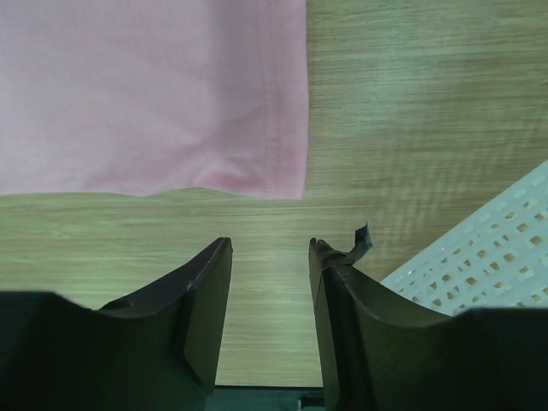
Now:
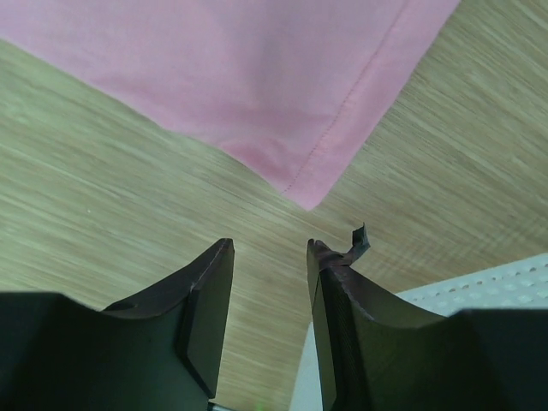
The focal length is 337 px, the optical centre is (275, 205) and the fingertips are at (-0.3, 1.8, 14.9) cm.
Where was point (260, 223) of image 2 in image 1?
[272, 227]
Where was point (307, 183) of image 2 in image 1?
[279, 178]
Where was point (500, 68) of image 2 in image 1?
out of view
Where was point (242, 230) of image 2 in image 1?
[259, 239]
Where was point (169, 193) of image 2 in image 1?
[187, 238]
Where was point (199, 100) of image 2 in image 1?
[153, 160]
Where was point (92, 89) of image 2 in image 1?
[85, 193]
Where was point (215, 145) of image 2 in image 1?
[191, 186]
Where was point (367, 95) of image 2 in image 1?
[280, 68]
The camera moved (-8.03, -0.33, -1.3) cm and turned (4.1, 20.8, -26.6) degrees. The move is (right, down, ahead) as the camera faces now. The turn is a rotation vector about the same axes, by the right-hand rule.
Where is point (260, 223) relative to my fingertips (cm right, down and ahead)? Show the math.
Same point in image 1: (272, 227)
Lens distortion: small
Without the rotation = (272, 227) rotated by (-4.1, -20.8, 26.6) degrees = (131, 220)
Shift in x = 131 - 260 = -129 px
Pixels from centre = 131 - 275 = -144 px
Depth = (focal length * move right - pixels from centre * move ahead) / shift = (337 * (-8.03) - (-144) * (-1.3)) / (-129) = (-2706.11 - 187.2) / (-129) = -2893.31 / (-129) = 22.4 cm
Right of the camera = (x - centre x) * depth / focal length = (260 - 275) * 22.4 / 337 = -1.0 cm
Down from the camera = (y - centre y) * depth / focal length = (223 - 205) * 22.4 / 337 = 1.2 cm
Offset = (right, down, depth) - fingertips = (-1.0, 1.2, 22.4) - (-0.3, 1.8, 14.9) = (-0.7, -0.6, 7.5) cm
Would the fingertips close on that exact spot? no
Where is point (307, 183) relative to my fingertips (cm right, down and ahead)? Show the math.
Same point in image 1: (279, 178)
Lens distortion: small
Without the rotation = (279, 178) rotated by (-4.1, -20.8, 26.6) degrees = (163, 176)
Shift in x = 163 - 307 = -144 px
Pixels from centre = 163 - 275 = -112 px
Depth = (focal length * move right - pixels from centre * move ahead) / shift = (337 * (-8.03) - (-112) * (-1.3)) / (-144) = (-2706.11 - 145.6) / (-144) = -2851.71 / (-144) = 19.8 cm
Right of the camera = (x - centre x) * depth / focal length = (307 - 275) * 19.8 / 337 = 1.9 cm
Down from the camera = (y - centre y) * depth / focal length = (183 - 205) * 19.8 / 337 = -1.3 cm
Offset = (right, down, depth) - fingertips = (1.9, -1.3, 19.8) - (-0.3, 1.8, 14.9) = (2.2, -3.1, 4.9) cm
Would the fingertips close on that exact spot? no
